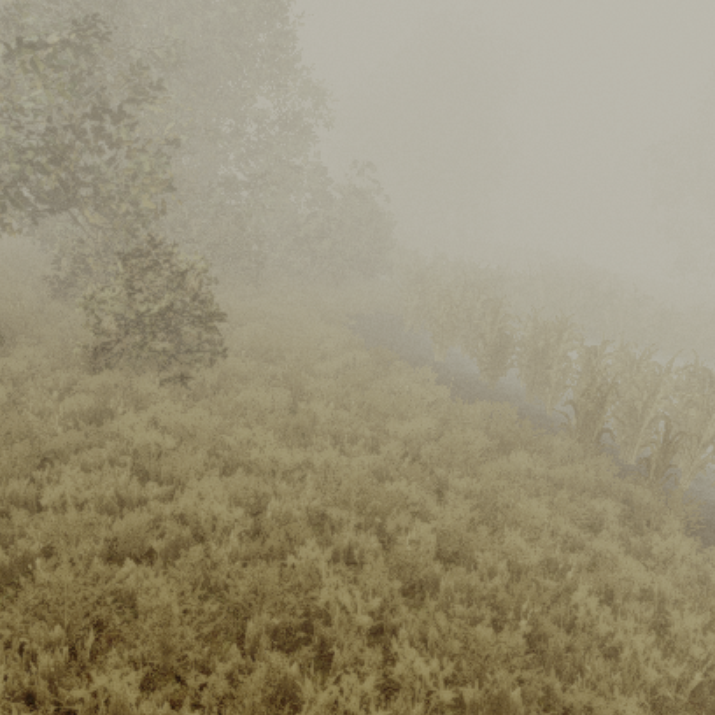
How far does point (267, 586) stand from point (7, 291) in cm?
1154

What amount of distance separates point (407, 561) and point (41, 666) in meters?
3.21

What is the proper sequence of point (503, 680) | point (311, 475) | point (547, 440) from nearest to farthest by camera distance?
point (503, 680)
point (311, 475)
point (547, 440)

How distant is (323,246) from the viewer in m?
20.4

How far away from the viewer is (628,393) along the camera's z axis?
978 centimetres

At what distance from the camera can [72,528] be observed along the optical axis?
535 centimetres

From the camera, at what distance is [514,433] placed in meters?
8.85

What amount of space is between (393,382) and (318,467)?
420 cm

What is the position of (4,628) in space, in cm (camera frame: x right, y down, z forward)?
(-275, 212, 446)

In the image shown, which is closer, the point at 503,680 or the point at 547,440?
the point at 503,680

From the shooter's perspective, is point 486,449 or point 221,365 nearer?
point 486,449

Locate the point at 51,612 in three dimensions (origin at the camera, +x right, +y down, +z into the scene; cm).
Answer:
(-236, 198, 441)

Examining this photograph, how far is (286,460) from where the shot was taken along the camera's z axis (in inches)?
267

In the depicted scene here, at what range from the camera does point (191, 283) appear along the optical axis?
9.25 meters

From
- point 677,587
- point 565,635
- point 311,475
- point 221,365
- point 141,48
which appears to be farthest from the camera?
point 141,48

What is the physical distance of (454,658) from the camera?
4.27m

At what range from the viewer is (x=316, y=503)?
21.1 feet

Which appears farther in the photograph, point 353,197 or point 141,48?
point 353,197
